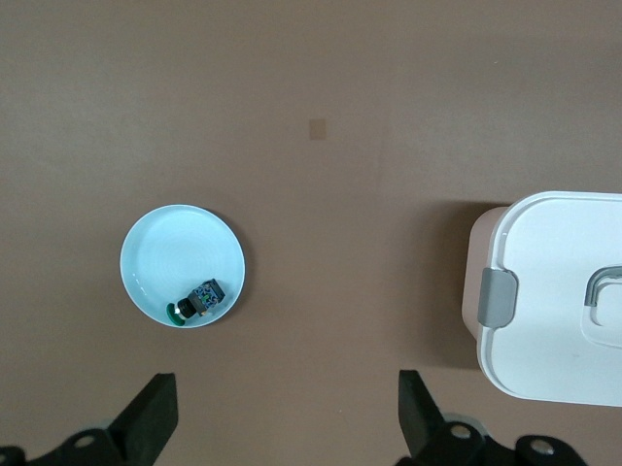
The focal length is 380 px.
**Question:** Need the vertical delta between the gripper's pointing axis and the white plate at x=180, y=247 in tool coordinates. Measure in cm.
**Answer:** Up: 1.2 centimeters.

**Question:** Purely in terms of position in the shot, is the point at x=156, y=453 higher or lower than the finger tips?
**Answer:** Lower.

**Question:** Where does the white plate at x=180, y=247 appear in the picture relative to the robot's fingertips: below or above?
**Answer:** Above.

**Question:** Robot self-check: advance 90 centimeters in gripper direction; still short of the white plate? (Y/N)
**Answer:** N.

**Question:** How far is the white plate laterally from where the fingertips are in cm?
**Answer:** Left: 19.0 centimeters.

